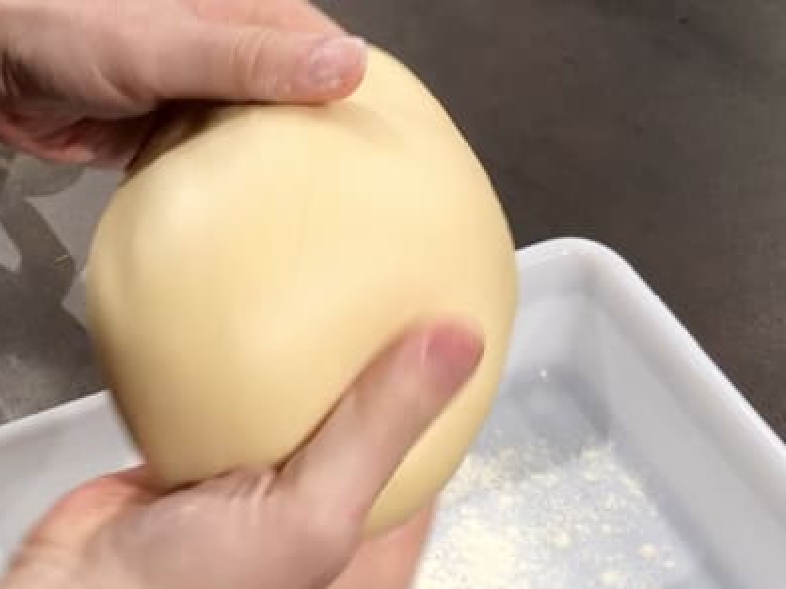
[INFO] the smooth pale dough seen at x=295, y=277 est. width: 13.5 cm
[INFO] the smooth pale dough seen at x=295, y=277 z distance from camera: 67.0 cm
